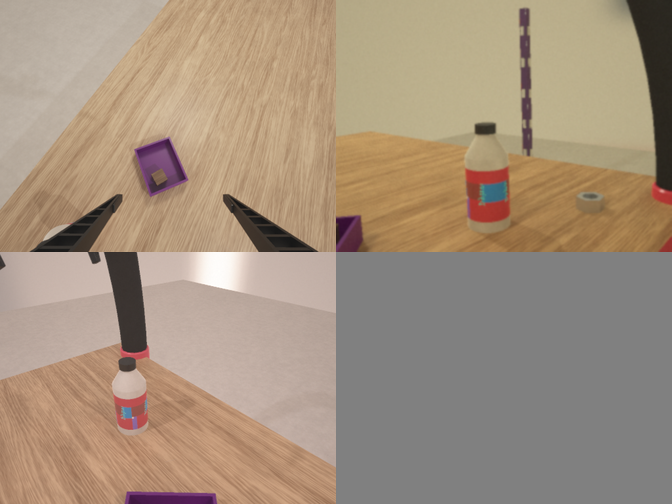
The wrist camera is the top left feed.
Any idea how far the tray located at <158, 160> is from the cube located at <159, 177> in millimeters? 57 millimetres
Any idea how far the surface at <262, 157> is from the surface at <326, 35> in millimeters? 652 millimetres
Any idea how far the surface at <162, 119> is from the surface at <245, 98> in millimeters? 287 millimetres
